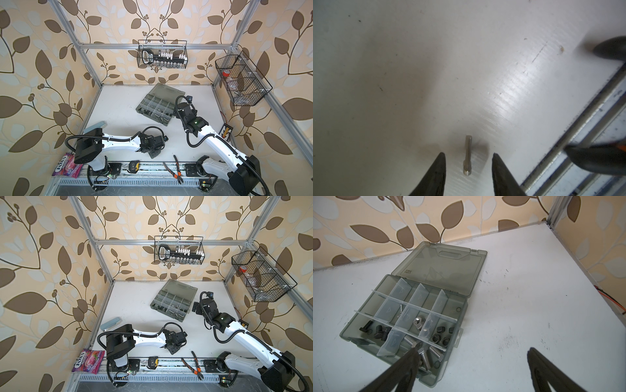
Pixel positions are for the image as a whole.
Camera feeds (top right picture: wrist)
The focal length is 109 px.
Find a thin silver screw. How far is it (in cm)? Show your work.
Location: (468, 149)
Opposite edges: (467, 175), (467, 135)
Size in the image = 175 - 135 = 40 px
Physical size ≈ 3.6 cm
Depth = focal length * physical size / size in the image = 109 * 3.6 / 40 = 9.8 cm
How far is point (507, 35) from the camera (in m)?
0.087
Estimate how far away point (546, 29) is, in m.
0.085
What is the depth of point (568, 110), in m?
0.097
